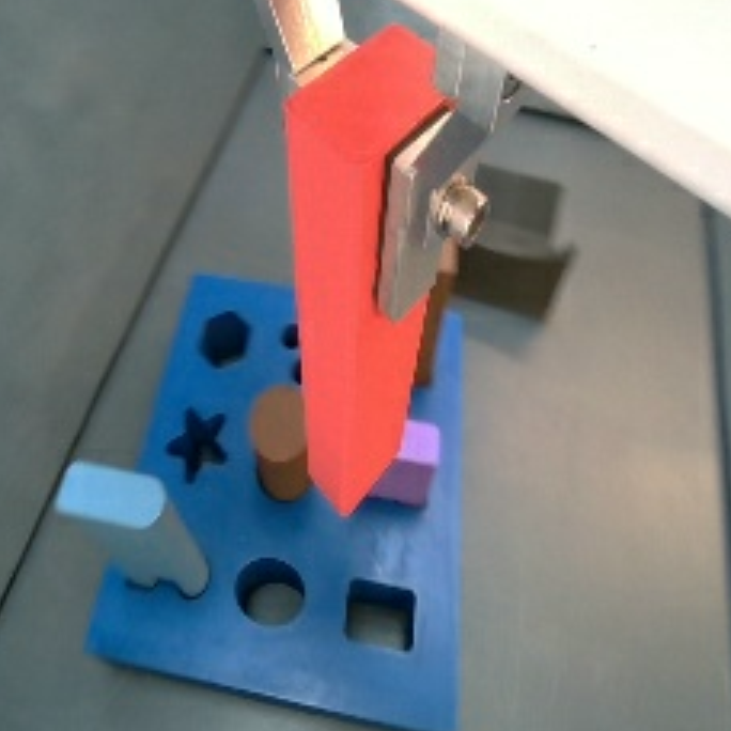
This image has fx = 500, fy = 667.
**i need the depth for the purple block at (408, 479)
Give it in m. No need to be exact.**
0.32 m

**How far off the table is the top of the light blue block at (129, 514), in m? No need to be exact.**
0.15 m

